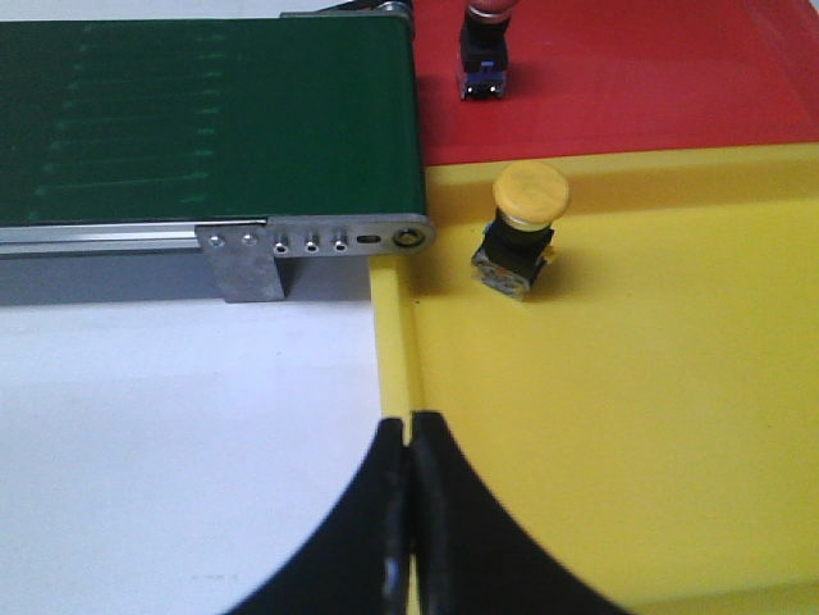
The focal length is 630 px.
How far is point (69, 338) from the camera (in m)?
0.342
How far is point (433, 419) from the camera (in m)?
0.111
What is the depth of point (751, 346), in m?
0.347
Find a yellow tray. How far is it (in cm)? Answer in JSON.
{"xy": [632, 406], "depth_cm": 32.7}
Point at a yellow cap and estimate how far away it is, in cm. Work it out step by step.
Pixel: (530, 188)
Edge pixels: (494, 192), (568, 192)
Span in pixels = 568 − 494 = 74 px
Actual span ≈ 3.5 cm
Distance = focal length × actual span / span in pixels = 630 × 3.5 / 74 = 29.8 cm
